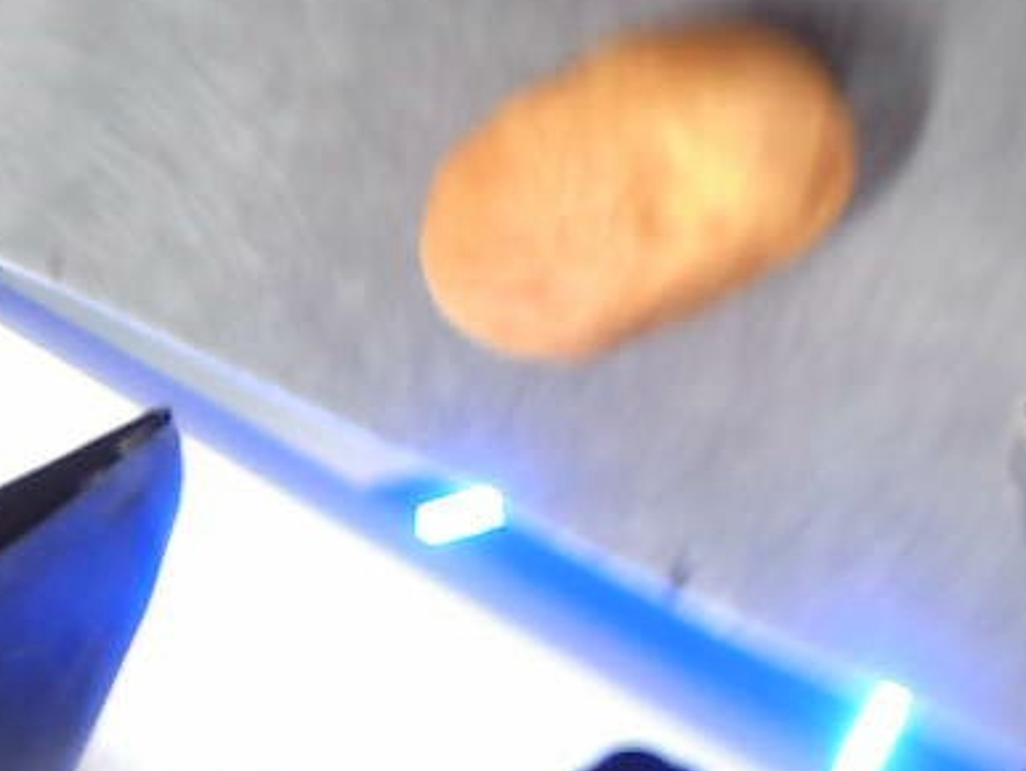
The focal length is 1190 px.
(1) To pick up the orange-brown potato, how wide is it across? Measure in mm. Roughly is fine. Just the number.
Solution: 55
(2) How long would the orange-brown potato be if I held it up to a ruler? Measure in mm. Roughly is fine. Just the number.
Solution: 92
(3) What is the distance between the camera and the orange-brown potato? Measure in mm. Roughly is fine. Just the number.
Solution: 226
